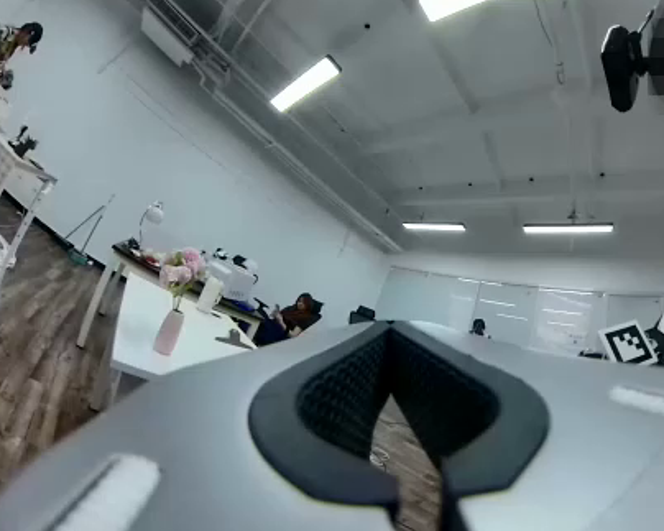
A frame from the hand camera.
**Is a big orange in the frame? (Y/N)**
N

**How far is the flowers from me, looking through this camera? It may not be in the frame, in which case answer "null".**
It's about 62 cm away.

